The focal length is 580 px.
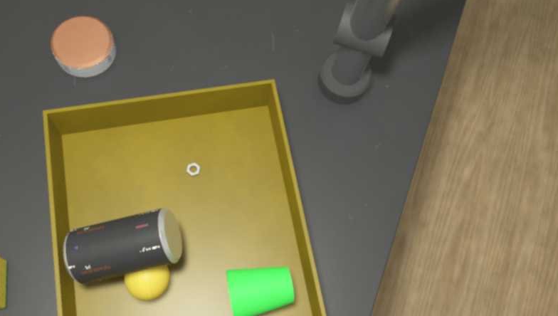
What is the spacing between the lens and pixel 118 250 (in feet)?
2.146

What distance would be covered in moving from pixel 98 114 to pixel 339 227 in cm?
35.7

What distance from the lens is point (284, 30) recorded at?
89.9 cm

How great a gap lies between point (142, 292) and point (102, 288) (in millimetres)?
74

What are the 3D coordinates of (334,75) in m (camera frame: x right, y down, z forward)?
(0.080, -0.119, 0.831)

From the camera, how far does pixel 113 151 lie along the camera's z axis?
80.3 centimetres

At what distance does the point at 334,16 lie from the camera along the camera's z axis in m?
0.916

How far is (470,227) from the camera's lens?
1.718m

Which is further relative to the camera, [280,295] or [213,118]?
[213,118]

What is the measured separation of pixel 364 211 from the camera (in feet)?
2.656

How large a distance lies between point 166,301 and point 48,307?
146mm

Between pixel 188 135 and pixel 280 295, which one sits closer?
pixel 280 295

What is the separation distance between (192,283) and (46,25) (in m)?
0.442

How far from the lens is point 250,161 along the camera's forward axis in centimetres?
81.7

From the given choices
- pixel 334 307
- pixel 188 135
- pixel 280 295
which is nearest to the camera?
pixel 280 295

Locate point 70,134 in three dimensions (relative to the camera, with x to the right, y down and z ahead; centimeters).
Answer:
(-28.8, -3.2, 80.6)

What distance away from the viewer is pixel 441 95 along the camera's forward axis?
1864 mm

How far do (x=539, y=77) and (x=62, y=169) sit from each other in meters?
1.655

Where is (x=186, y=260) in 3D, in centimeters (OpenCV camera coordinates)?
(-12.1, 13.5, 76.1)

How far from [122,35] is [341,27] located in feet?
1.148

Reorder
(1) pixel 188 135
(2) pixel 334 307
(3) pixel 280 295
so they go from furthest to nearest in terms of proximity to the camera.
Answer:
(1) pixel 188 135 > (2) pixel 334 307 > (3) pixel 280 295

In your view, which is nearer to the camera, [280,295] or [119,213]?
[280,295]

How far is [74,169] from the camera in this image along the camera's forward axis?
789 millimetres
